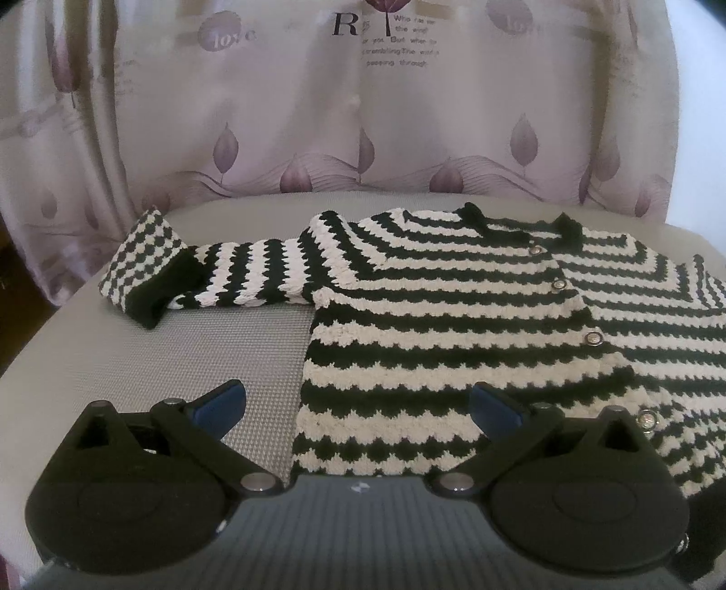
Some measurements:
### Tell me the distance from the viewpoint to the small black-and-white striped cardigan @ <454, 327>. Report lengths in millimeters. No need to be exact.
254 millimeters.

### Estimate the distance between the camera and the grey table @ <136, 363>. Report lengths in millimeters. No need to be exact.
238 millimeters.

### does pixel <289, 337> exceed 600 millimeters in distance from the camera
No.

